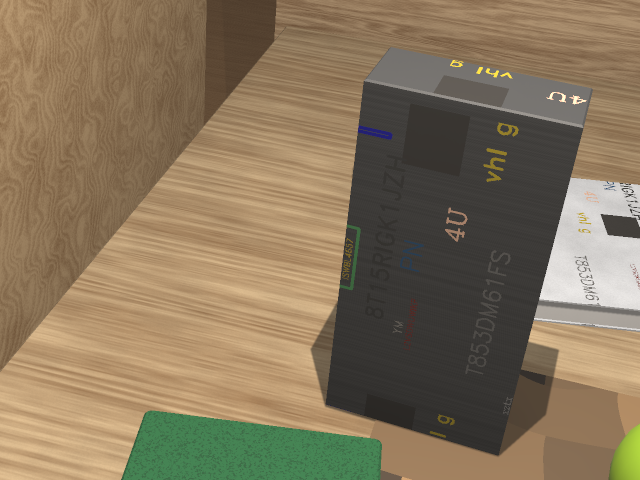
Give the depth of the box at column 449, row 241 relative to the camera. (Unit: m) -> approx. 0.403 m
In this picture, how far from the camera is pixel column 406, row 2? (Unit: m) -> approx. 0.863 m
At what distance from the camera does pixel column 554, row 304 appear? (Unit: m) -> approx. 0.542 m
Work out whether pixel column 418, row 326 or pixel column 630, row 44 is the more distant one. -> pixel column 630, row 44
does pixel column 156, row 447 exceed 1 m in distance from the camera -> no
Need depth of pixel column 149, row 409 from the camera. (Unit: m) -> approx. 0.461 m
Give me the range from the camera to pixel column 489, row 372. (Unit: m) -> approx. 0.430 m
